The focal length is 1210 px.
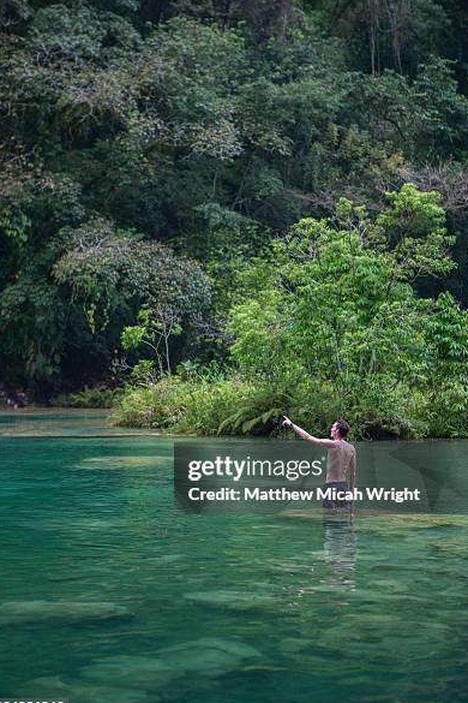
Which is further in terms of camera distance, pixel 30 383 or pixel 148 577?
pixel 30 383

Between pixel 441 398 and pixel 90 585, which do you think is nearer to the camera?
pixel 90 585

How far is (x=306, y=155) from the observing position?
125 feet

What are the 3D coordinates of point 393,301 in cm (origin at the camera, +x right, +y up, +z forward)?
(325, 103, 2469)

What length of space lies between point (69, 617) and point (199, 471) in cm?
1071

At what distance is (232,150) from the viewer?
1352 inches

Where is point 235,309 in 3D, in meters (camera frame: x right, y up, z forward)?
(0.04, 0.91, 26.08)

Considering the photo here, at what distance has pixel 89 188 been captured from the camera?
122 ft

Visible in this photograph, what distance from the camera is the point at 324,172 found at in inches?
1493

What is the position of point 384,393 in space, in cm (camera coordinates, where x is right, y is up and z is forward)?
(292, -82, 2343)

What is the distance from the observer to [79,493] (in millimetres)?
14910

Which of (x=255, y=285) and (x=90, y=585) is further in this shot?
(x=255, y=285)

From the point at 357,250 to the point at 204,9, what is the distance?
17.4 m

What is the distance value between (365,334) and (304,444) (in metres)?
2.42

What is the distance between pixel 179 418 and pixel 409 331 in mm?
5605

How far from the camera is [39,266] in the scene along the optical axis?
116 feet

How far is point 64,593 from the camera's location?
8.70 m

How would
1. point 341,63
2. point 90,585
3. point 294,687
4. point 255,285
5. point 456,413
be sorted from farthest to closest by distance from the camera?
point 341,63 → point 255,285 → point 456,413 → point 90,585 → point 294,687

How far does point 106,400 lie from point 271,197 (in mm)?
8262

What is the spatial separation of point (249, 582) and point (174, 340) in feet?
91.0

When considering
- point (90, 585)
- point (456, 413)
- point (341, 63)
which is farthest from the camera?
point (341, 63)

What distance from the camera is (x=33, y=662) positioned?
6698 mm

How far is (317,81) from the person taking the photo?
3801cm
